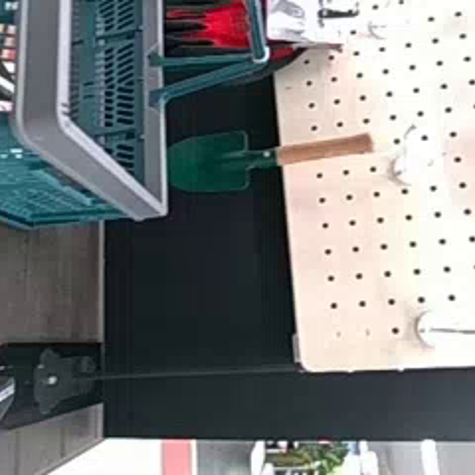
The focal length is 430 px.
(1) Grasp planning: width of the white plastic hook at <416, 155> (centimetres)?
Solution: approx. 3.8 cm
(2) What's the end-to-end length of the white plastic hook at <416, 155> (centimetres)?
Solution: approx. 5.6 cm
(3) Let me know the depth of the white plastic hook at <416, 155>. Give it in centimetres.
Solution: approx. 46.8 cm
